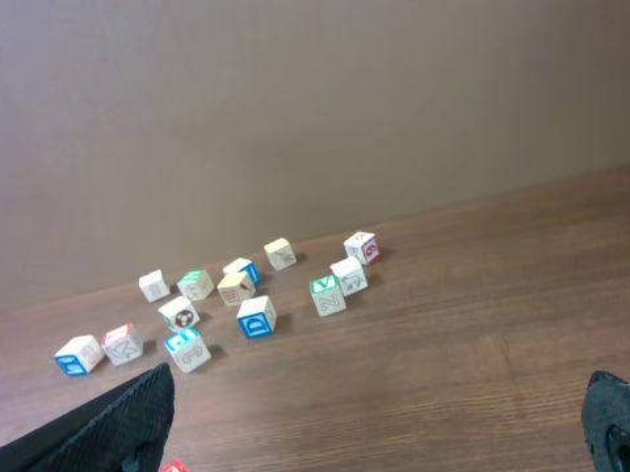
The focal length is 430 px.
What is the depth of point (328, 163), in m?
0.601
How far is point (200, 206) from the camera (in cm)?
63.0
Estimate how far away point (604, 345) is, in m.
0.324
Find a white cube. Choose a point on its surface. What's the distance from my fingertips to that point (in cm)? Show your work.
Where the fingertips would meet: at (378, 391), depth: about 9.5 cm
White cube: at (78, 355), depth: about 46.5 cm
Forward = object depth - fingertip depth = 46.5 - 9.5 = 37.0 cm
Right of the fingertips: about -33.2 cm
Down from the fingertips: about 9.9 cm
Total distance = sqrt(forward^2 + right^2 + down^2) = sqrt(37.0^2 + (-33.2)^2 + 9.9^2) = 50.7 cm
